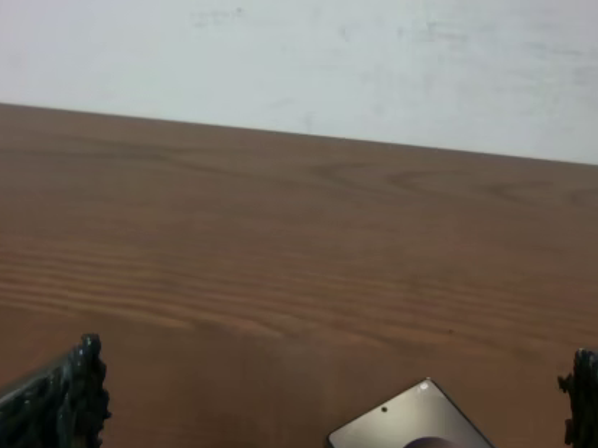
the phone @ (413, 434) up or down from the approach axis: down
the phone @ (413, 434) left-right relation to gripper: right
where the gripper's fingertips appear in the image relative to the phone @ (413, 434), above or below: above
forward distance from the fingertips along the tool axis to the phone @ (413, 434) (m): 0.10
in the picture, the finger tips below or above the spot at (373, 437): above
